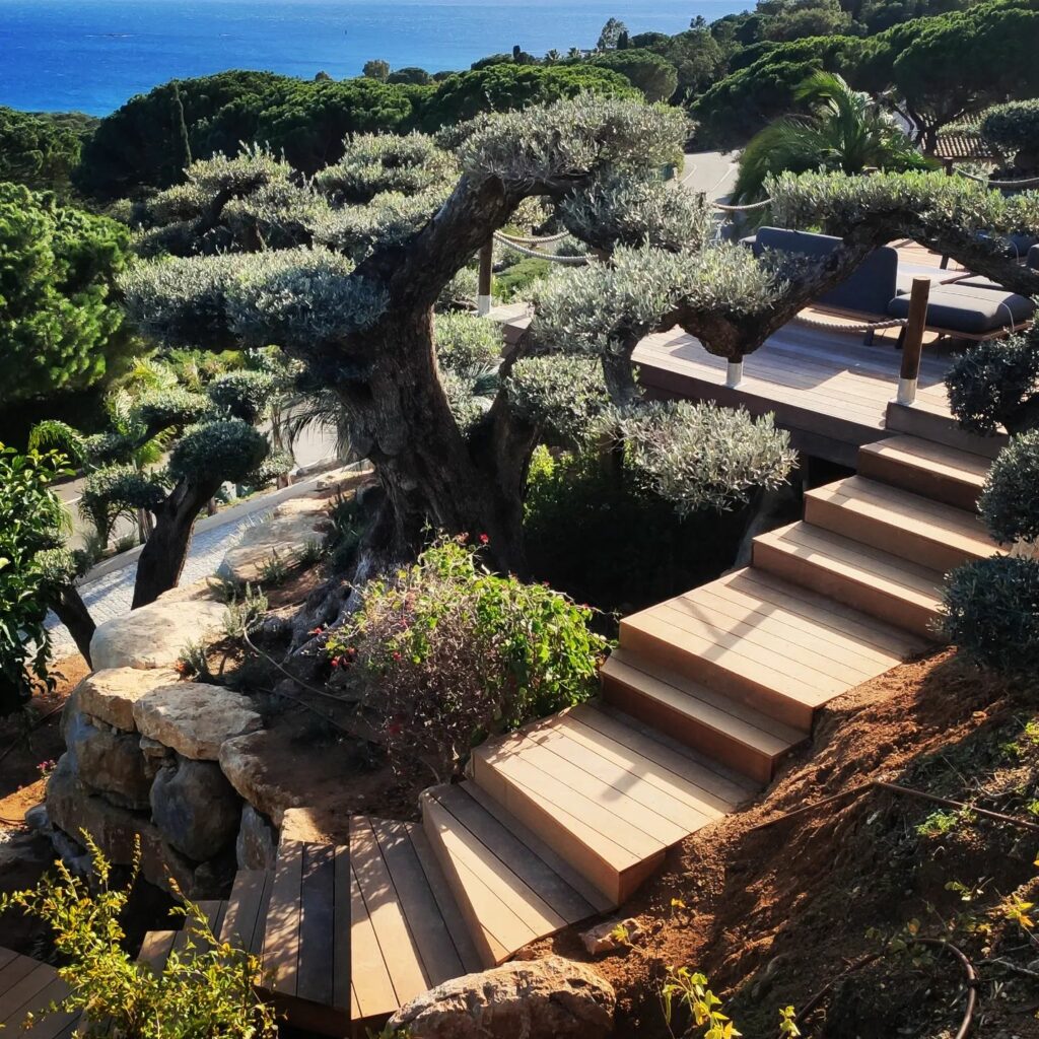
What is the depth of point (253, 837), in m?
6.195
